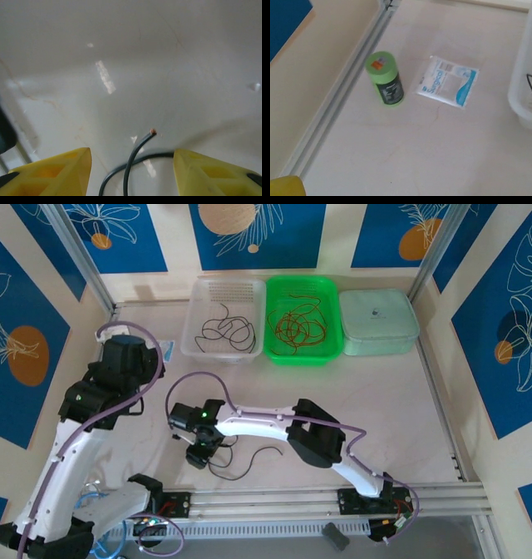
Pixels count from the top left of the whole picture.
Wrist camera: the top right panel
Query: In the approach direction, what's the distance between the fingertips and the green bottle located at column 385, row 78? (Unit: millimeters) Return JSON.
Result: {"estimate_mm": 301}
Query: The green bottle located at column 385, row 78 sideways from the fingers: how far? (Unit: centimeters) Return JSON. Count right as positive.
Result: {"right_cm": -6.7}
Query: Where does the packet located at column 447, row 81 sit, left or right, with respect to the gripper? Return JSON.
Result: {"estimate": "right"}
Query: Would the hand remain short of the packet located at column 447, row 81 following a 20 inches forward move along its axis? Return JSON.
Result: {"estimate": false}
